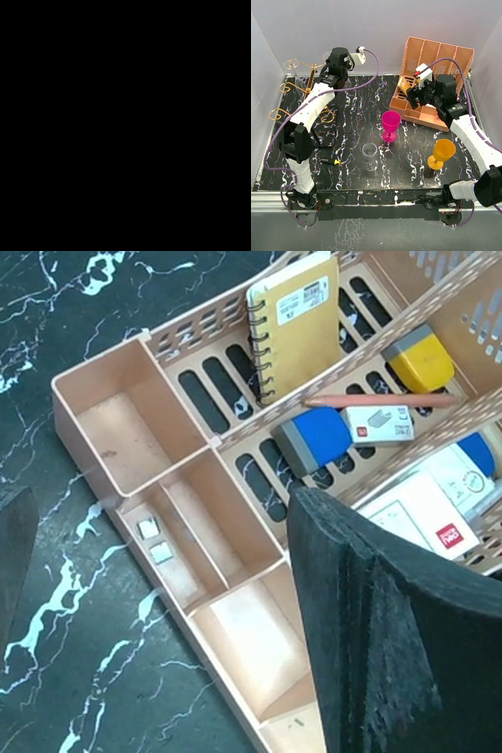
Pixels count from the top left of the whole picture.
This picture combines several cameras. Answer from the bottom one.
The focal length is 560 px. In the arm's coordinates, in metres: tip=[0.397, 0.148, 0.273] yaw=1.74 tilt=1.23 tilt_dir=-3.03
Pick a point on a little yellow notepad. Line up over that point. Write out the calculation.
Little yellow notepad: pixel (297, 325)
Spot straight below the gripper: (103, 581)
Gap right in the image: about 0.129 m
Gap up in the image: about 0.178 m
Image right, in the arm's axes = (cos(yaw), sin(yaw)) = (cos(1.74), sin(1.74)) = (-0.168, 0.986)
Image up, in the arm's axes = (-sin(yaw), cos(yaw)) = (-0.986, -0.168)
Move = gap right * image right + gap up * image up = 0.129 * (-0.168, 0.986) + 0.178 * (-0.986, -0.168) = (-0.197, 0.097) m
Goal = tip + move = (0.397, 0.148) + (-0.197, 0.097) = (0.200, 0.245) m
Distance to move = sqrt((-0.197)^2 + 0.097^2) = 0.220 m
Lined up already (within 0.02 m)? 0.220 >= 0.02, so no
